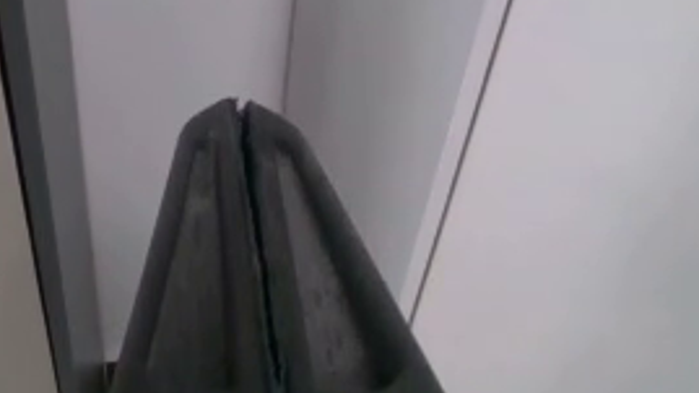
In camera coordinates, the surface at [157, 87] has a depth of 63 centimetres.
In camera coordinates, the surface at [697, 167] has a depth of 42 centimetres.
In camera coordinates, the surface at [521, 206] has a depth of 41 centimetres.
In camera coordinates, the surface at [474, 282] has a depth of 45 centimetres.
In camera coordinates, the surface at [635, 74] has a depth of 37 centimetres.
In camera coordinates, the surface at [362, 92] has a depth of 48 centimetres.
